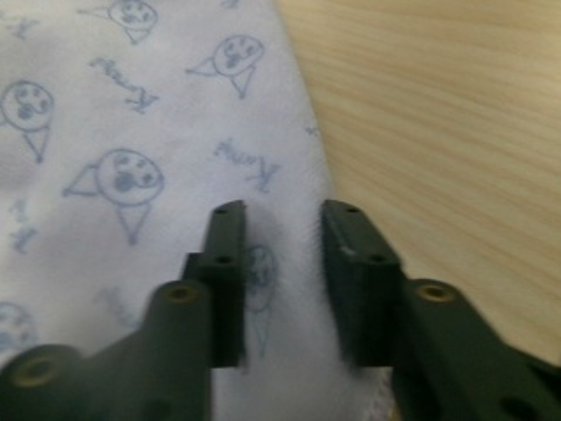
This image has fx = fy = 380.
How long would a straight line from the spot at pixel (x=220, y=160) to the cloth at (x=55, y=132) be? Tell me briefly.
They're about 0.069 m apart.
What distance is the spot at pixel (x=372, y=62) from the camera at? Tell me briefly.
I'd estimate 0.153 m.
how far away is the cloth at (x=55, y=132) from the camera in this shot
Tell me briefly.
It's about 0.138 m away.
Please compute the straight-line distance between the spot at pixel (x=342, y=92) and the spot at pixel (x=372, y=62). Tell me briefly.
It comes to 0.019 m.
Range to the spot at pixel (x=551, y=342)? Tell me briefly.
The depth is 0.104 m.
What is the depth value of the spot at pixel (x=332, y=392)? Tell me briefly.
0.084 m, roughly.
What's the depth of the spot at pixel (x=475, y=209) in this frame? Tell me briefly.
Somewhere near 0.122 m.
